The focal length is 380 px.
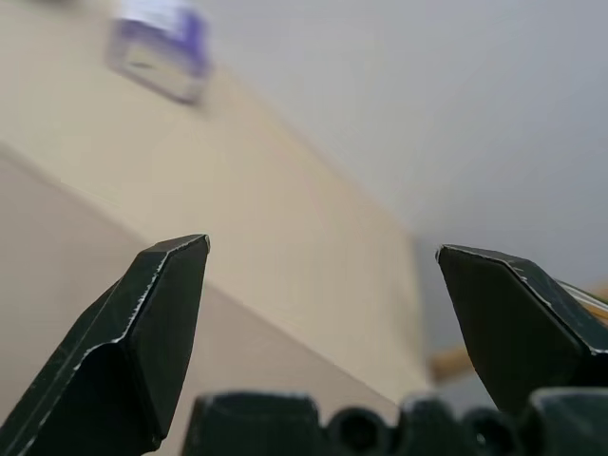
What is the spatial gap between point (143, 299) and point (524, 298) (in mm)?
68

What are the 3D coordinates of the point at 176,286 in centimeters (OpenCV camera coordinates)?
(-2.5, 1.2, 7.6)

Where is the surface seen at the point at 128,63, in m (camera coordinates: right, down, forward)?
(-0.193, -0.186, 0.417)

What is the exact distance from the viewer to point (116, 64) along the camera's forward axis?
0.412 metres

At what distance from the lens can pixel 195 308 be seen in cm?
9.1

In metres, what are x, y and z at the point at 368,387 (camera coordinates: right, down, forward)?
(0.079, 0.184, 0.430)

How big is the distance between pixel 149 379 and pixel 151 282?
0.017 m

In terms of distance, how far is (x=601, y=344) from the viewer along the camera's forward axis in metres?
0.058

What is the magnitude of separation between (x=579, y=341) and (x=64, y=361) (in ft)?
0.260

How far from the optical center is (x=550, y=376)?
63 mm

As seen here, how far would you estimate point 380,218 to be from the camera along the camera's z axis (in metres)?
0.745

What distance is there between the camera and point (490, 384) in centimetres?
7.7

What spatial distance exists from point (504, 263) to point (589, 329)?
0.018 metres

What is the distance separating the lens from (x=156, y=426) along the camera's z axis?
0.218ft

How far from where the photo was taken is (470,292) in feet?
0.285

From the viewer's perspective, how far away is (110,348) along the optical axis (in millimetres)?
57
